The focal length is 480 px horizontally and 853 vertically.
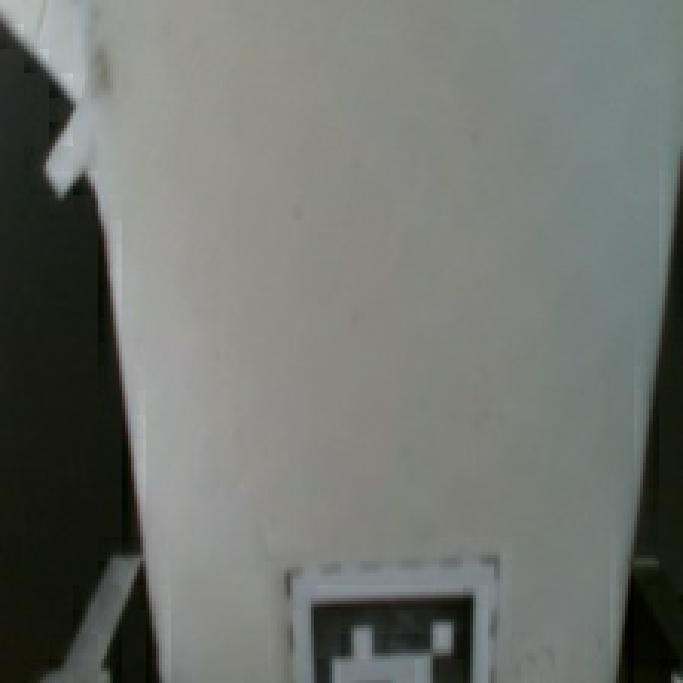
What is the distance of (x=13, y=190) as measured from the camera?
0.236 metres

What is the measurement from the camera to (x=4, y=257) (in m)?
0.246

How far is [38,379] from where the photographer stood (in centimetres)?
26.1

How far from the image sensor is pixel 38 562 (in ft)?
0.963

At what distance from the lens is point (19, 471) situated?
0.908ft

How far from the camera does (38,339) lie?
0.257m

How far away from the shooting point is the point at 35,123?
22.5 cm

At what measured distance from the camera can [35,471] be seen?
10.89 inches

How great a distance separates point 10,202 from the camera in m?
0.238
